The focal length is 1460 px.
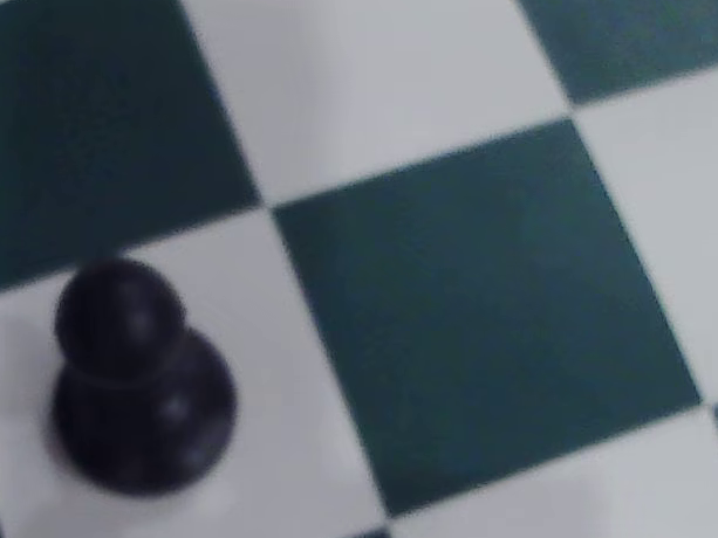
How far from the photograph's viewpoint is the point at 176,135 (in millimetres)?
163

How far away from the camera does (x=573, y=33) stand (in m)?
0.171

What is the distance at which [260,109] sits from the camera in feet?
0.541

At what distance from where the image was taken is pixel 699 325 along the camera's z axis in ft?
0.514

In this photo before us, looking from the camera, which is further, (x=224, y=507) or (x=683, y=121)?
(x=683, y=121)

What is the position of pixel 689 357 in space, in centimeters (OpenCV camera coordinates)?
(3.7, 0.9, 15.5)

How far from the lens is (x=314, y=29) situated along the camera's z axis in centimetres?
16.9

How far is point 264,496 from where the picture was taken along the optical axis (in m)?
0.147

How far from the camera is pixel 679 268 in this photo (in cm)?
16.0

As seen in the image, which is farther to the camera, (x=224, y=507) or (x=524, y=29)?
(x=524, y=29)

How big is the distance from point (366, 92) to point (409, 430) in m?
0.041

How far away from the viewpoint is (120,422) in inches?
5.38

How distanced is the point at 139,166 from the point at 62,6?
2.5 centimetres

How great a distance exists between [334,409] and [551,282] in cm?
2.8

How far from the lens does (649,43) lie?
6.75 inches

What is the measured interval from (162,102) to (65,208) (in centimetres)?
1.7

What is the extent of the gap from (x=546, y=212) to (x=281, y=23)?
0.038 m

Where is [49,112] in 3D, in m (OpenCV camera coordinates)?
(-0.035, -0.018, 0.164)

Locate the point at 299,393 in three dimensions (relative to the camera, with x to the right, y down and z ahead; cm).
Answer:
(-0.6, 1.3, 15.1)
